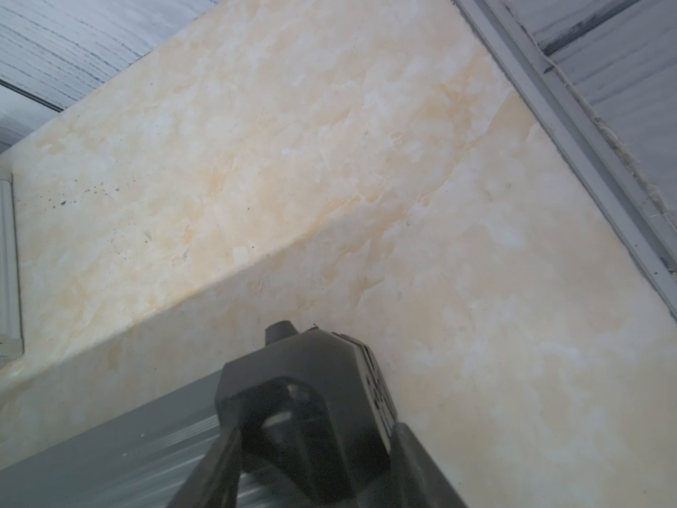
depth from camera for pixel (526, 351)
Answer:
0.156 metres
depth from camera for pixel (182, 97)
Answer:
0.244 metres
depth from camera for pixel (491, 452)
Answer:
0.150 metres
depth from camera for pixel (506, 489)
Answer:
0.146 metres
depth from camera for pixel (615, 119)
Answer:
0.179 metres
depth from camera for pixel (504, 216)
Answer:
0.172 metres
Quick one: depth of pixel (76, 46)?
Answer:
0.270 metres
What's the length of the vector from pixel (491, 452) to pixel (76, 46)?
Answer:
0.462 metres
